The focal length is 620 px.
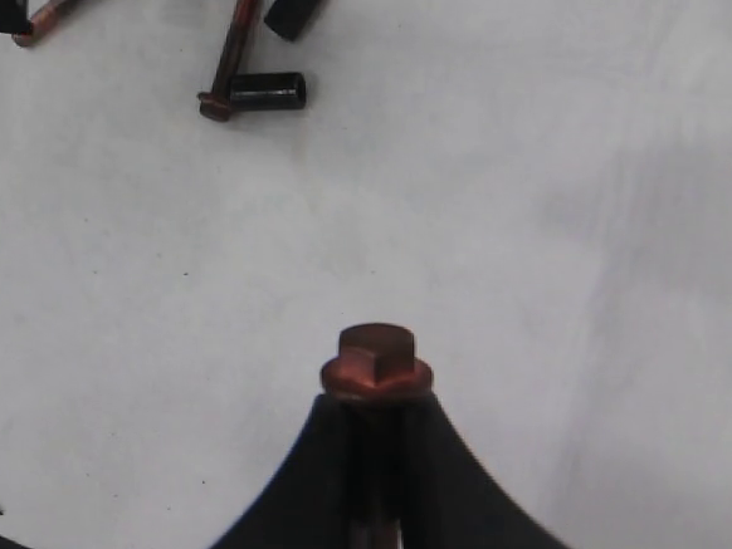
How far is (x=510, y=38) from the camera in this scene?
295mm

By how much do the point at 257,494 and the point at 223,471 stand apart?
0.070ft

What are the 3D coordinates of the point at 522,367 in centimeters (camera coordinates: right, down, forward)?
(7.5, 4.5, 29.8)

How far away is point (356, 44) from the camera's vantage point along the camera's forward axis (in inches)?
12.16

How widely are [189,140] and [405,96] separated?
11.7cm

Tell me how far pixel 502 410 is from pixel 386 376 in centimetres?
21.5

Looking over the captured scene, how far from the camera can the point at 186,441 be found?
32.9 cm

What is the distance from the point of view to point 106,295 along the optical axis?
336 mm

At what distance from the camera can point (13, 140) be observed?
1.130 ft

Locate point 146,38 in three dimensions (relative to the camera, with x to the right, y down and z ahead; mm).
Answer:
(-118, -127, 329)

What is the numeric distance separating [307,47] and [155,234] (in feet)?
0.42

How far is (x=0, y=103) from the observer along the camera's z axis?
0.35 metres

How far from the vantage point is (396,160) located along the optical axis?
1.007 feet

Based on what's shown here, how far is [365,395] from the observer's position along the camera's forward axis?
0.10m

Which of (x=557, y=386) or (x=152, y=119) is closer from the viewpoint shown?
(x=557, y=386)

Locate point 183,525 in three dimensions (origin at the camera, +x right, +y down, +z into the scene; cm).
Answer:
(-9.5, 13.1, 33.1)

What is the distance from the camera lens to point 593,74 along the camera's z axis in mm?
289

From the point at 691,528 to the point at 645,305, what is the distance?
0.10 m

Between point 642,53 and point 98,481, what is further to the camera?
point 98,481

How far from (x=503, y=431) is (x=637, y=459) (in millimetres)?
61
